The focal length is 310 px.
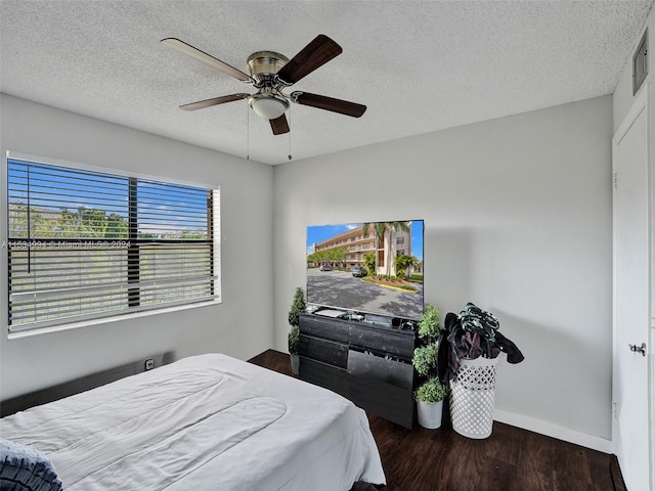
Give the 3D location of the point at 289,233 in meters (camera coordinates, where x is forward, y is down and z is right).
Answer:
(3.97, -0.15, -0.49)

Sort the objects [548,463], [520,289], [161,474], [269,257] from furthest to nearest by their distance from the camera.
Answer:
1. [269,257]
2. [520,289]
3. [548,463]
4. [161,474]

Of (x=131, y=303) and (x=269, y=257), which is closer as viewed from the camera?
(x=131, y=303)

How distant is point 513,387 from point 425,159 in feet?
6.81

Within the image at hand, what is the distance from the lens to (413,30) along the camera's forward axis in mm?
1481

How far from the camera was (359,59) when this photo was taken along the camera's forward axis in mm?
1725

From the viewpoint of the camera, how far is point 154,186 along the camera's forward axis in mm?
2986

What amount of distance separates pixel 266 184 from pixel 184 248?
1.35 metres

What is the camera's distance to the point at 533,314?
94.6 inches

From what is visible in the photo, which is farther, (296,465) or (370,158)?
(370,158)

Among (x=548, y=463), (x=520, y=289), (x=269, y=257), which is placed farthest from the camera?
(x=269, y=257)

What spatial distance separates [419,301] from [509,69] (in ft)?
5.61

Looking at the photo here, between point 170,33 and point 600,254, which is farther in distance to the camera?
point 600,254

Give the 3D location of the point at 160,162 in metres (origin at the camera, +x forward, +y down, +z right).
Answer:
(2.96, -0.80, -1.60)

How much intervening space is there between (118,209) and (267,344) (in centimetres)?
233

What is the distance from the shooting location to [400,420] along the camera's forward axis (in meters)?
2.46

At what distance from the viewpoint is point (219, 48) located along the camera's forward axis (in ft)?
5.36

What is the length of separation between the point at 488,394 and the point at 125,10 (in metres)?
3.12

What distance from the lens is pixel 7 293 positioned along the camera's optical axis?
2.15m

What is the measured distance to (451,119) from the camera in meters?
2.56

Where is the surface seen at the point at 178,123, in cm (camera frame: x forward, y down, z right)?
(262, -103, -126)

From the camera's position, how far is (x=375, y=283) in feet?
9.32

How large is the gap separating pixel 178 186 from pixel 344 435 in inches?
109
